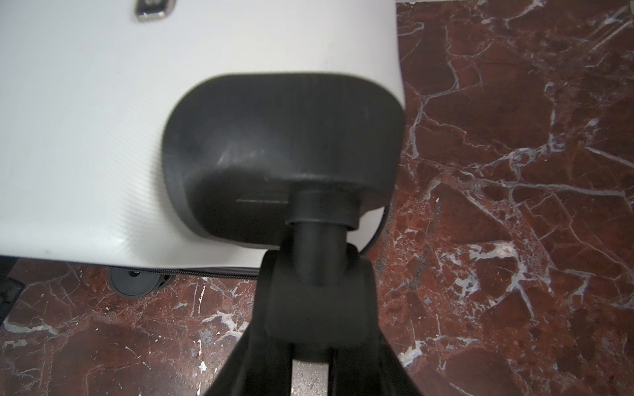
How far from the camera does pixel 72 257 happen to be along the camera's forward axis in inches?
3.24

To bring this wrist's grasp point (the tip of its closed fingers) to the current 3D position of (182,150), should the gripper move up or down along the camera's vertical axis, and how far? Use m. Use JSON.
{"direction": "up", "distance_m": 0.064}

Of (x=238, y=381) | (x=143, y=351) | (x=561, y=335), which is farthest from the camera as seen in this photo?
(x=143, y=351)

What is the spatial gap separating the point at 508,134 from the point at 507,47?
11.9 centimetres

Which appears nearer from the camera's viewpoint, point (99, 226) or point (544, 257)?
point (99, 226)

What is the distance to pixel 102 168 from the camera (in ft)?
0.237

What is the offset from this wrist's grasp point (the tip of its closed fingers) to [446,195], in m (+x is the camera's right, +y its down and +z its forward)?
(0.171, -0.055, 0.179)

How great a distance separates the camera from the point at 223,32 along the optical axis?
76mm

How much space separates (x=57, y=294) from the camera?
0.305 m

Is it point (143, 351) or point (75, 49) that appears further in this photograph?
point (143, 351)

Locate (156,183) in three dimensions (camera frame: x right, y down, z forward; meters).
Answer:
(-0.047, -0.005, 0.069)

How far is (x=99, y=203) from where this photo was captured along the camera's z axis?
7.2 cm

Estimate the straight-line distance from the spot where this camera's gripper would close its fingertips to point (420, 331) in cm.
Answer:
21.8

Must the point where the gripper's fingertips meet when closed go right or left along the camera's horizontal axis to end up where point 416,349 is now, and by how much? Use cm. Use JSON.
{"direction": "right", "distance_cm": 12.0}

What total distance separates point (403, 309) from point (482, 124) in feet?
0.784

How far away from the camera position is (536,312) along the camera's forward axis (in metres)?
0.241

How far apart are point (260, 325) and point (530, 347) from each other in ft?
1.057

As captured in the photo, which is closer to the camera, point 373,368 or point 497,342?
point 373,368

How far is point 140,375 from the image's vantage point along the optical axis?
273mm

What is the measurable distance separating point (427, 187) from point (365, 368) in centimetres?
25.9

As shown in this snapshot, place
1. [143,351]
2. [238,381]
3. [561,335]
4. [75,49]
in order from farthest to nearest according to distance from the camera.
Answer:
1. [143,351]
2. [561,335]
3. [75,49]
4. [238,381]

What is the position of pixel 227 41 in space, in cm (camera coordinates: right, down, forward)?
(-2.7, -5.0, 7.5)

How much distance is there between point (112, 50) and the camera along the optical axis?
83mm

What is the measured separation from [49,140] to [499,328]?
37.2 centimetres

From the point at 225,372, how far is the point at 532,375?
0.329 metres

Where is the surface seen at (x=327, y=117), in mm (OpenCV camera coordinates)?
(5, -20, 59)

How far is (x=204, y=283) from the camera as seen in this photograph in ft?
0.935
